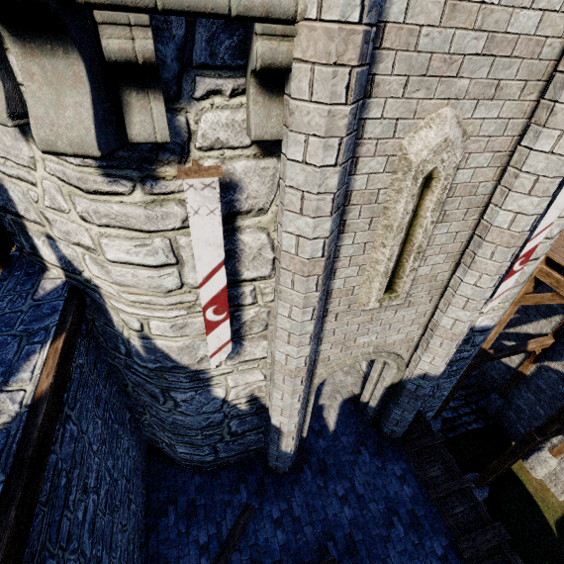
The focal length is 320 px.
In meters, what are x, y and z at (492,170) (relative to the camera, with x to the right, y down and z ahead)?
(2.71, -1.43, 4.01)

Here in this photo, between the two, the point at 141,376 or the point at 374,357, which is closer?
the point at 141,376

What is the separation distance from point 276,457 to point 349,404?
2.84 m

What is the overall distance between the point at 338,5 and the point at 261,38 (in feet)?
1.83

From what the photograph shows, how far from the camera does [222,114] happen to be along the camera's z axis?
9.27 feet

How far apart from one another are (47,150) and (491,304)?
6.58 metres

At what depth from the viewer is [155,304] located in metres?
3.99

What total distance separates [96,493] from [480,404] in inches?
629

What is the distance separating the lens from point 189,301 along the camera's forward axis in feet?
13.3

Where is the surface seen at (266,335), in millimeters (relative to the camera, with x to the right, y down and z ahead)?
(-232, 834, 4890)

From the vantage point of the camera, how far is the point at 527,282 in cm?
836

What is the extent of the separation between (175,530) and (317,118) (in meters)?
7.79

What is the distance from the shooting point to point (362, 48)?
2308 mm

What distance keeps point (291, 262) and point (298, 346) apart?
135cm

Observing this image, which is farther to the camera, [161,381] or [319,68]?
[161,381]

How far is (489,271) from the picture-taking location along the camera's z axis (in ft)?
14.9

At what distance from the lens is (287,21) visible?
2211mm

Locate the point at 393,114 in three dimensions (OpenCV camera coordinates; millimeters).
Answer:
(1133, -1702, 3196)

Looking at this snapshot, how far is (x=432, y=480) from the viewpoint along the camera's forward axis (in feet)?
23.9

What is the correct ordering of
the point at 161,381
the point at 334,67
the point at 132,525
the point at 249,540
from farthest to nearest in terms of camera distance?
the point at 249,540
the point at 132,525
the point at 161,381
the point at 334,67

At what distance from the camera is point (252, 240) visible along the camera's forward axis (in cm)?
374

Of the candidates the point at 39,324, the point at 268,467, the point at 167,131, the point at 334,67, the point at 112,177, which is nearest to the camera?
the point at 334,67

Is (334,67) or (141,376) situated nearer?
(334,67)
